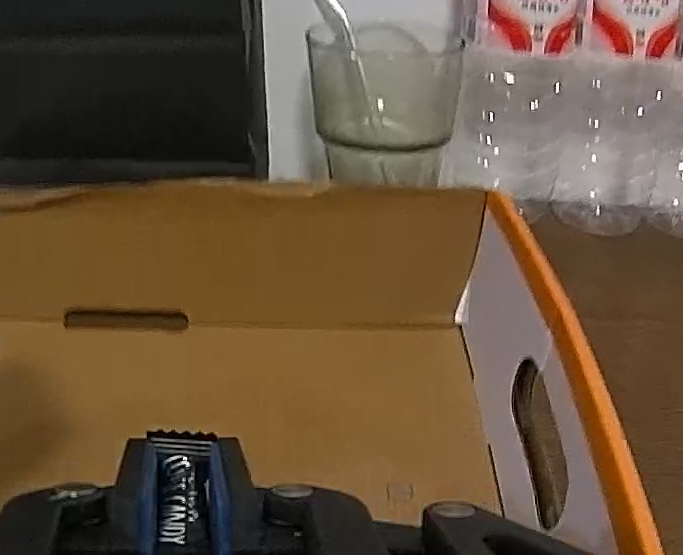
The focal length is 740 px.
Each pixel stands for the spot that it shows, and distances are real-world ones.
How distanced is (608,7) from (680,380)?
0.19 meters

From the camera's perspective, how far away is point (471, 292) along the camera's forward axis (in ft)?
1.08

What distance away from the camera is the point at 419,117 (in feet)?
1.25

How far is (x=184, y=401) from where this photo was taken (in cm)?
29.6

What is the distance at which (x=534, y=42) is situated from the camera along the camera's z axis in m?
0.38

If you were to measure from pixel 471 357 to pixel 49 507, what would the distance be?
25.4 cm

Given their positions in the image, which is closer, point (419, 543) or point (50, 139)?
point (419, 543)

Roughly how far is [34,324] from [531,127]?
28.6 centimetres

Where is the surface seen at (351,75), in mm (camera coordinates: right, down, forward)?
(7, -102, 369)

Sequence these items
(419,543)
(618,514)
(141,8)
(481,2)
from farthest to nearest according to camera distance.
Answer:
(481,2) → (141,8) → (618,514) → (419,543)

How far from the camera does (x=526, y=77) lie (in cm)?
38.7

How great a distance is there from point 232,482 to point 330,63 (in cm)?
29.8

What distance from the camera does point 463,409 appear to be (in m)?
0.30

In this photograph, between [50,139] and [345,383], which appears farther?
[50,139]

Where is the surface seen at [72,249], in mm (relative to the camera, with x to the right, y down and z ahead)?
(-119, -13, 316)

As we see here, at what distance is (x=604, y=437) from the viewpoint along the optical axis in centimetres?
18.7

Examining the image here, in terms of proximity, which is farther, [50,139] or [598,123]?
[598,123]

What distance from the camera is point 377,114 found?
37.8cm

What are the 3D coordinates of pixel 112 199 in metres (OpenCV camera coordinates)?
(-0.097, -0.033, 0.304)

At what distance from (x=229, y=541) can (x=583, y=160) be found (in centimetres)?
38.2

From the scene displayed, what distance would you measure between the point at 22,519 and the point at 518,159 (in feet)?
1.25

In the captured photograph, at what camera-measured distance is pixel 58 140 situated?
34.2 cm

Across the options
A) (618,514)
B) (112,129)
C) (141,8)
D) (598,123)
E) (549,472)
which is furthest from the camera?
(598,123)
